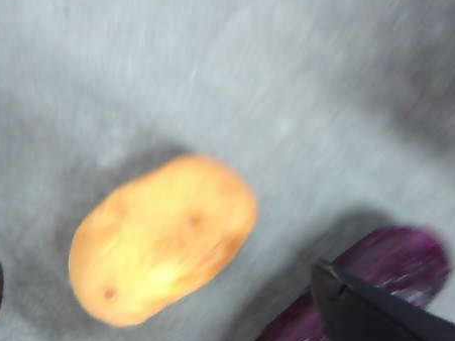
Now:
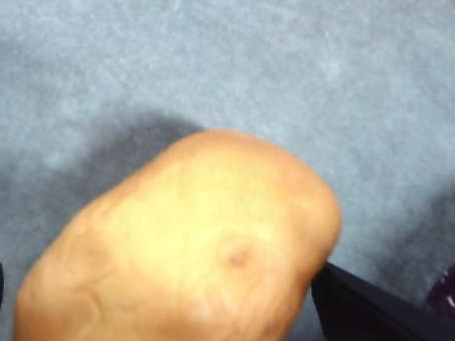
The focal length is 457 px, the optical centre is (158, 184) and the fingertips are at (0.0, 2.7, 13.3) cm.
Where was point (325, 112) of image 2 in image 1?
[275, 154]
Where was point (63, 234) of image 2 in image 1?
[105, 200]
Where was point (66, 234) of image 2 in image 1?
[105, 202]
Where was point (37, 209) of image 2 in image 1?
[90, 189]
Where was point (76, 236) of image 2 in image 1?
[111, 201]
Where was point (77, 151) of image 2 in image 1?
[118, 158]
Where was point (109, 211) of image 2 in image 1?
[130, 190]
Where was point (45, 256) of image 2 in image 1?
[94, 211]
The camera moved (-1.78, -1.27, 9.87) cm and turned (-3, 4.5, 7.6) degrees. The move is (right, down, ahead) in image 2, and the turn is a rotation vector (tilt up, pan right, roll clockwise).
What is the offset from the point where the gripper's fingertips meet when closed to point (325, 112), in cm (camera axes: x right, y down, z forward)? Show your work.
Match in image 1: (275, 154)
Lens distortion: small
With the camera's turn undone = (275, 154) rotated by (3, -4.5, -7.6) degrees = (232, 118)
Disparity in x = 232 − 325 = -93 px
Pixels from centre = 232 − 158 = 74 px
Depth = (focal length × move right − pixels from centre × move ahead) ÷ disparity = (457 × (-1.78) − 74 × 9.87) ÷ (-93) = (-813.46 − 730.38) ÷ (-93) = -1543.84 ÷ (-93) = 16.6 cm
Right of the camera = (x − centre x) × depth ÷ focal length = (325 − 158) × 16.6 ÷ 457 = 6.1 cm
Down from the camera = (y − centre y) × depth ÷ focal length = (112 − 184) × 16.6 ÷ 457 = -2.6 cm
Offset = (right, down, depth) − fingertips = (6.1, -2.6, 16.6) − (0.0, 2.7, 13.3) = (6.1, -5.3, 3.3) cm
If I closed now, would that point be between the fingertips? no
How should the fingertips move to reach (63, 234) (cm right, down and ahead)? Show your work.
Match in image 1: (105, 200)
Lens distortion: small
With the camera's turn undone = (105, 200) rotated by (3, -4.5, -7.6) degrees = (69, 186)
Disparity in y = 186 − 234 = -48 px
Pixels from centre = 186 − 184 = 2 px
Depth = (focal length × move down − pixels from centre × move ahead) ÷ disparity = (457 × (-1.27) − 2 × 9.87) ÷ (-48) = (-580.39 − 19.74) ÷ (-48) = -600.13 ÷ (-48) = 12.5 cm
Right of the camera = (x − centre x) × depth ÷ focal length = (63 − 158) × 12.5 ÷ 457 = -2.6 cm
Down from the camera = (y − centre y) × depth ÷ focal length = (234 − 184) × 12.5 ÷ 457 = 1.4 cm
Offset = (right, down, depth) − fingertips = (-2.6, 1.4, 12.5) − (0.0, 2.7, 13.3) = (-2.6, -1.3, -0.8) cm
If I closed now, would that point be between the fingertips? maybe
